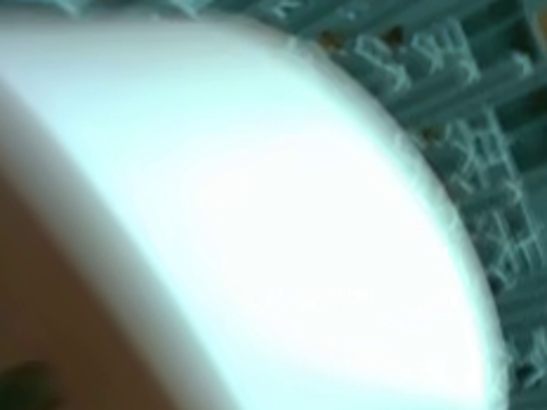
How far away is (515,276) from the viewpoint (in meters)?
0.416

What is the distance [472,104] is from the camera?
0.406 m

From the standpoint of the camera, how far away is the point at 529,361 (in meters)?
0.402

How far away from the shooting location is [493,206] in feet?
1.388

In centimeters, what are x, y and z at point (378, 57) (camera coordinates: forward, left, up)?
(39.6, -5.5, 7.6)

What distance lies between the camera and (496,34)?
1.449 feet

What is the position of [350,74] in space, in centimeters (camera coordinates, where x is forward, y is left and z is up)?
(38.6, -3.9, 6.5)

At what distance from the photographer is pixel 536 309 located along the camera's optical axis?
41.1 centimetres

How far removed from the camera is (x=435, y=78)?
1.285 ft

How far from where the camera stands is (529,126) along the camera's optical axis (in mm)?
443

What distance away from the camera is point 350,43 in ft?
1.282
